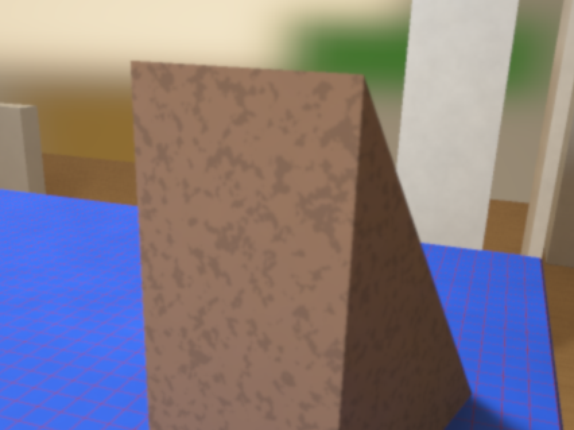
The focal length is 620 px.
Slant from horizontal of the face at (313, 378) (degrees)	90
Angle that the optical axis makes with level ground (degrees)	15
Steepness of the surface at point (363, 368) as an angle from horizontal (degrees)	90
